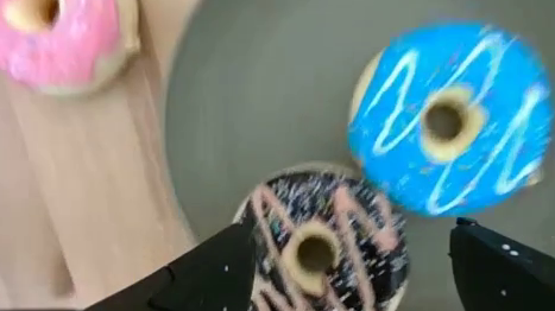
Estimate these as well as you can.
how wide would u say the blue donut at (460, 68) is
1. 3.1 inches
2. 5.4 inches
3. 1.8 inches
1
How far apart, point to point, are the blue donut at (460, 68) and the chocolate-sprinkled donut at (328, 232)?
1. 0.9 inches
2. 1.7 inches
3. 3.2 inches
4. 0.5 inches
3
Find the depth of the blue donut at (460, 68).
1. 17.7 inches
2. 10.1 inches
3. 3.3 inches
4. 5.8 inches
4
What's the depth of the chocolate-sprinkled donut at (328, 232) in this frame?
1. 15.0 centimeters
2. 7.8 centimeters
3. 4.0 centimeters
1
